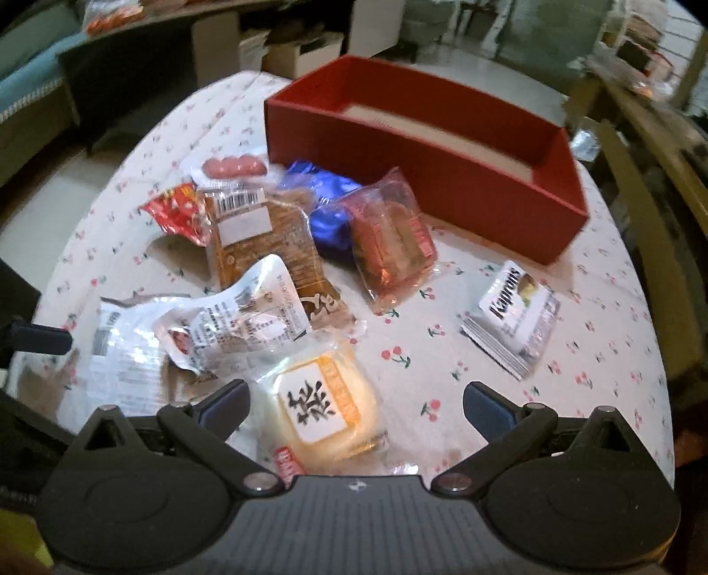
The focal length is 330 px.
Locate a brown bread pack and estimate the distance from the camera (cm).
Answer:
(265, 239), 20.1 cm

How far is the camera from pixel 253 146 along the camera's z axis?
0.305m

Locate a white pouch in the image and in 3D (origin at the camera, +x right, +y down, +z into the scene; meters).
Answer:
(234, 322), at (-0.068, 0.008, 0.173)

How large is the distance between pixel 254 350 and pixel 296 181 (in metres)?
0.122

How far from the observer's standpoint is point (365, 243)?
208 mm

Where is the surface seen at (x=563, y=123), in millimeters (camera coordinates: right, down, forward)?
(1072, -964, 1273)

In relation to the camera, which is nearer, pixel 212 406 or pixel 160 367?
pixel 212 406

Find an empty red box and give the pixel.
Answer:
(442, 146)

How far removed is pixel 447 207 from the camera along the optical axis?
0.858 feet

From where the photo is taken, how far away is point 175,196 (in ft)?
0.704

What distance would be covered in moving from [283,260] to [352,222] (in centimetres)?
5.0

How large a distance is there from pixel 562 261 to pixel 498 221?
0.088m

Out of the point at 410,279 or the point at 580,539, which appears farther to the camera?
the point at 410,279

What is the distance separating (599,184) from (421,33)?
119.0 cm

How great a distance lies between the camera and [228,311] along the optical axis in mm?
175

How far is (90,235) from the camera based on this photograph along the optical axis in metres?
0.224

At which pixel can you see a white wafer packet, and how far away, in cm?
[513, 319], 21.0 cm

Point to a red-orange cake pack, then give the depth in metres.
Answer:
(390, 243), 0.212 metres

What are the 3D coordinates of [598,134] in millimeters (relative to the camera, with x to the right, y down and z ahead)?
(602, -436, 577)

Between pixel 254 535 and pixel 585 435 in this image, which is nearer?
pixel 254 535

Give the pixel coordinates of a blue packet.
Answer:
[332,217]

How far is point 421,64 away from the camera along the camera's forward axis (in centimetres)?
135.8

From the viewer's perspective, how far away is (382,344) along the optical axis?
0.690 feet
